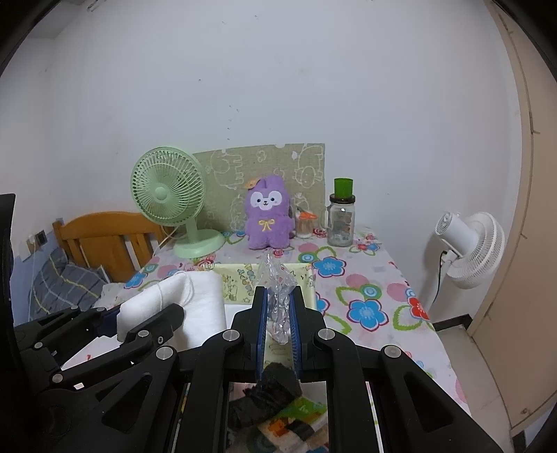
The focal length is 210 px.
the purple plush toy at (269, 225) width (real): 12.3 cm
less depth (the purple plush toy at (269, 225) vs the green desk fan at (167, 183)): The green desk fan
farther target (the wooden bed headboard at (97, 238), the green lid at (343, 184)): The wooden bed headboard
